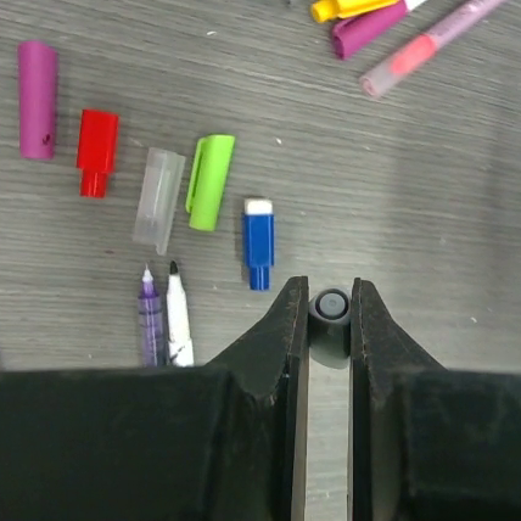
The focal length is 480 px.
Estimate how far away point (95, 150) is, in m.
0.183
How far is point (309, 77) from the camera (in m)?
0.222
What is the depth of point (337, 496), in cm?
25.1
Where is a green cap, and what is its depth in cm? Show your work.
Location: (209, 180)
Endpoints: (197, 230), (217, 134)
Size in pixels = √((217 - 197)² + (230 - 134)²) = 98 px
Real size ≈ 4.1 cm
Depth = focal length · real size / size in pixels = 480 · 4.1 / 98 = 20.1 cm
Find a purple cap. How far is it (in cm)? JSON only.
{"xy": [37, 99], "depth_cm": 17.4}
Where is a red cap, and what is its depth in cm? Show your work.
Location: (96, 151)
Endpoints: (93, 197), (101, 111)
Size in pixels = √((101 - 93)² + (197 - 111)²) = 86 px
Real size ≈ 3.4 cm
Depth = focal length · real size / size in pixels = 480 · 3.4 / 86 = 19.0 cm
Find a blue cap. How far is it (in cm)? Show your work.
Location: (258, 241)
Endpoints: (258, 197), (258, 290)
Size in pixels = 290 - 197 = 93 px
Real size ≈ 4.1 cm
Depth = focal length · real size / size in pixels = 480 · 4.1 / 93 = 21.2 cm
